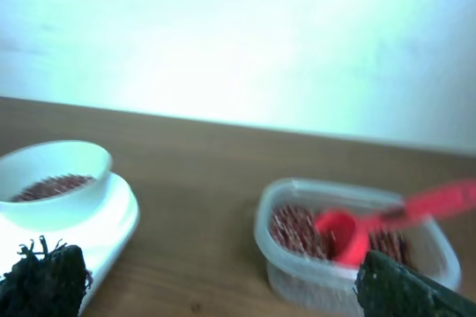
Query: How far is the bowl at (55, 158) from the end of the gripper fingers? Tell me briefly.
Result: Around 0.327 m to the bowl at (55, 158).
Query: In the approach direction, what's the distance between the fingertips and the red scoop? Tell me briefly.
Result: 0.086 m in the pointing direction.
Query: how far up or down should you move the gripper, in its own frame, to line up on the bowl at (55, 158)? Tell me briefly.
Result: Go 0.074 m down.
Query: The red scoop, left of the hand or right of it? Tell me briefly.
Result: Right for the red scoop.
